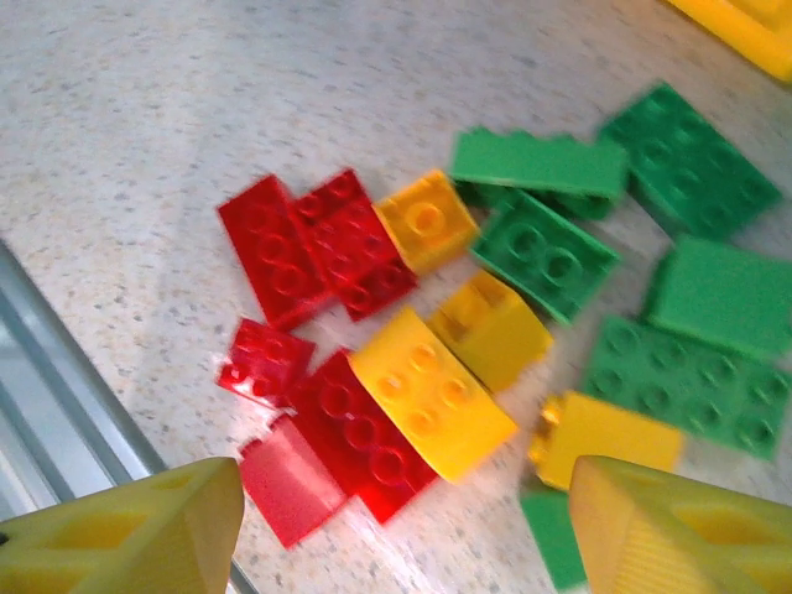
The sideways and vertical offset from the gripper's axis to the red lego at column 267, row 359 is 0.057 meters left and 0.040 meters down.
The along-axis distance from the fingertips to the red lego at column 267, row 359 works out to 0.104 meters.
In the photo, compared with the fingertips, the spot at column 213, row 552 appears lower.
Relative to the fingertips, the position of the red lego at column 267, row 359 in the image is higher.
